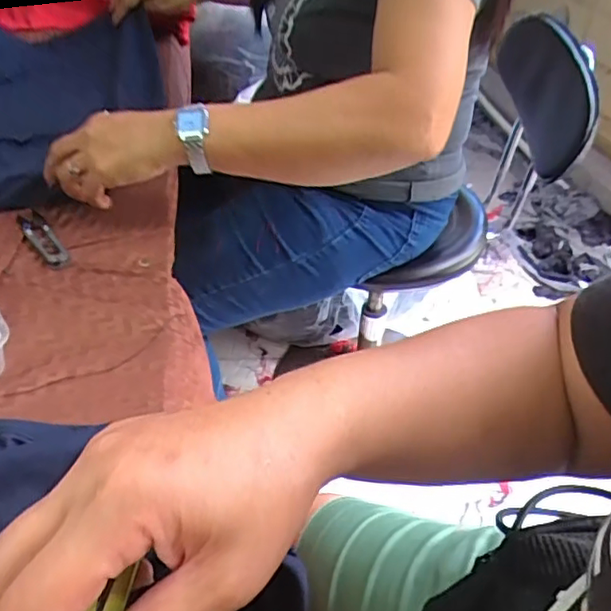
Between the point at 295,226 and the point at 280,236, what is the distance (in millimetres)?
24

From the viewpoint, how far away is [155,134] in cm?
51.4

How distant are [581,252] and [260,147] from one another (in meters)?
1.444

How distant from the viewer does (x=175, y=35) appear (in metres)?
1.069

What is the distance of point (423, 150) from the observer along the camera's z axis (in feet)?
1.830

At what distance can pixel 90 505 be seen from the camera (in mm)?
172

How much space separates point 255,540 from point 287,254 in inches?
24.57

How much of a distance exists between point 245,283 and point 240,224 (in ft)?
0.266

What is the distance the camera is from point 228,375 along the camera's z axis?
134.2 centimetres

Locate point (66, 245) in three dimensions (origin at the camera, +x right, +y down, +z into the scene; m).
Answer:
(-0.227, -0.057, 0.562)

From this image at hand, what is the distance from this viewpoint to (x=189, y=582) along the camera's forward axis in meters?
0.188

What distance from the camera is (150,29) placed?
908 millimetres

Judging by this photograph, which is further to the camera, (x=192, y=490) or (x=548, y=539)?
(x=548, y=539)

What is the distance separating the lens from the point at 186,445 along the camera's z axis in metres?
0.192

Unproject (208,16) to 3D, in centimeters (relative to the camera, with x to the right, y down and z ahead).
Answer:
(-20.3, -60.3, 123.1)

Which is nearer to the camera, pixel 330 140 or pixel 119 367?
pixel 119 367

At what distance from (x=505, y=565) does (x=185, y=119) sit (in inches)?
16.78

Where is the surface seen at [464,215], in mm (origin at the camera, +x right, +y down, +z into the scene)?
(261, -148, 972)

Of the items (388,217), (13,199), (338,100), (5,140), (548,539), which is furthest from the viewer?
(388,217)

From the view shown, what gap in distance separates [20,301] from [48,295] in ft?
0.074

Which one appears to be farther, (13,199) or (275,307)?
(275,307)

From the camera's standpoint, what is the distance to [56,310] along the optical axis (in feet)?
1.579

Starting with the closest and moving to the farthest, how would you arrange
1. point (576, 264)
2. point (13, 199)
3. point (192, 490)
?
point (192, 490) < point (13, 199) < point (576, 264)
